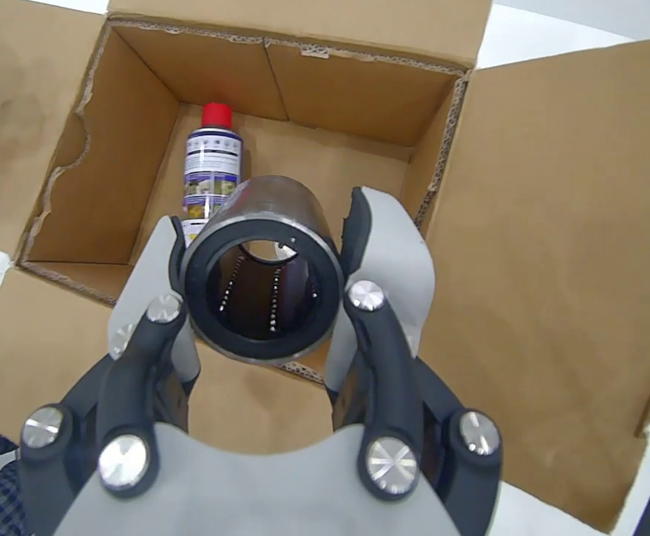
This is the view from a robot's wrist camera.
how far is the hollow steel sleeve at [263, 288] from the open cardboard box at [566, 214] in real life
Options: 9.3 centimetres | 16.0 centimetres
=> 16.0 centimetres
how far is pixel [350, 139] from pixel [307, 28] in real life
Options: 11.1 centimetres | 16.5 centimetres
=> 16.5 centimetres
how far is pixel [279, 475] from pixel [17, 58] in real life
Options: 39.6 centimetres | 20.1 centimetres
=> 39.6 centimetres
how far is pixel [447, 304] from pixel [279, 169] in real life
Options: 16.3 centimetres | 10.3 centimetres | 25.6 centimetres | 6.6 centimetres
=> 25.6 centimetres
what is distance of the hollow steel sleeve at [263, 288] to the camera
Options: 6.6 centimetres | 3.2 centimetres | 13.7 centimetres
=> 13.7 centimetres
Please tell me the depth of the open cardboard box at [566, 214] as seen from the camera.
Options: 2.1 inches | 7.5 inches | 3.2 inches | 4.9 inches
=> 7.5 inches
